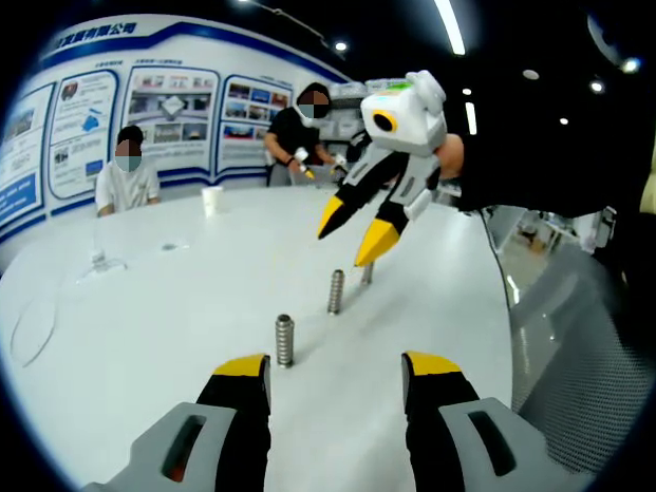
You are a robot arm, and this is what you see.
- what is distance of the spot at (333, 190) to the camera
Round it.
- 137 cm
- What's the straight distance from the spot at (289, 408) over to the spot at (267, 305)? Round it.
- 14 cm
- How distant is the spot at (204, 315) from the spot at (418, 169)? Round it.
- 29 cm
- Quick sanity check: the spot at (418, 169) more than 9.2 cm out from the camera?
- yep
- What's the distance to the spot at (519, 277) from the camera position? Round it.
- 187 cm
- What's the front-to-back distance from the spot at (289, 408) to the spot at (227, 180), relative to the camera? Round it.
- 199 cm
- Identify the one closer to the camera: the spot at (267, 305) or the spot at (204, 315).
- the spot at (204, 315)
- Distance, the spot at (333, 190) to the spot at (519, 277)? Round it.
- 233 cm
